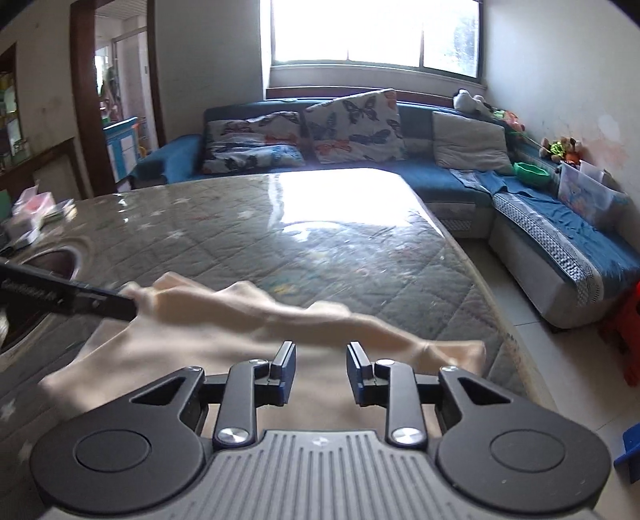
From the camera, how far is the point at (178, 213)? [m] 0.41m
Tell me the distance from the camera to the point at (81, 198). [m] 1.95m
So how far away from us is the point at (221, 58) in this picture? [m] 1.55m
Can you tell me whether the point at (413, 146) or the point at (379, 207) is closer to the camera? The point at (379, 207)
